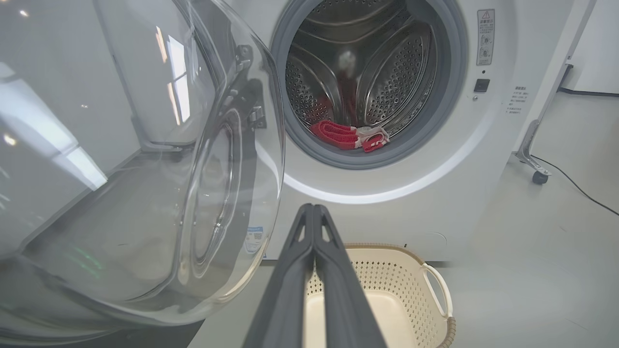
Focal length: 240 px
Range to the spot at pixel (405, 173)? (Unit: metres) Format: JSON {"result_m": 0.436}
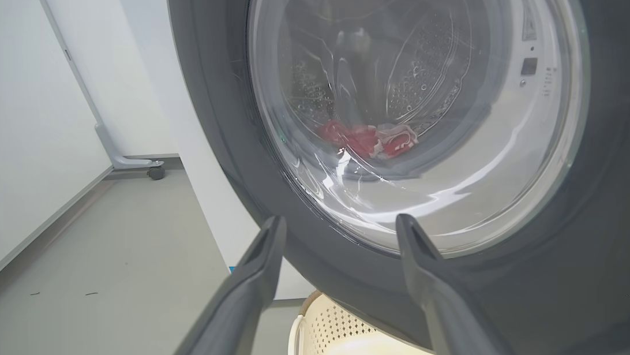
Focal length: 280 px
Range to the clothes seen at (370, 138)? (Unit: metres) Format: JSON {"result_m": 0.412}
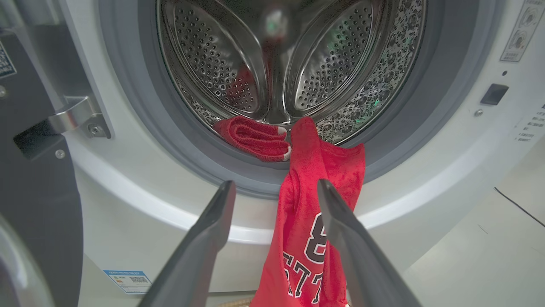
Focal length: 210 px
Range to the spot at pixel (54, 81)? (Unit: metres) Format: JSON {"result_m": 0.121}
